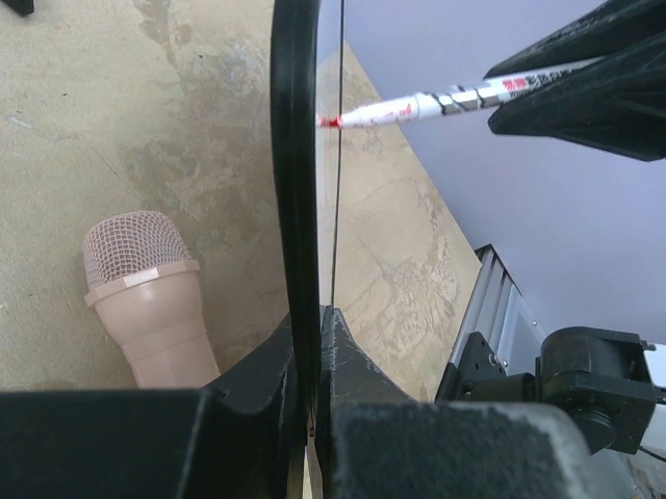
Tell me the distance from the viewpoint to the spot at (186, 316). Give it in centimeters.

18.0 centimeters

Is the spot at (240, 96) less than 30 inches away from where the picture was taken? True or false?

true

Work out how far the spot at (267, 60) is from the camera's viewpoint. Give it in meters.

0.377 meters

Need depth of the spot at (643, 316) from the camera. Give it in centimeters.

56.4 centimeters

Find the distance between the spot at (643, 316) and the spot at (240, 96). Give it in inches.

23.6 inches

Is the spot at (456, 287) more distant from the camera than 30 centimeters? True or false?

true

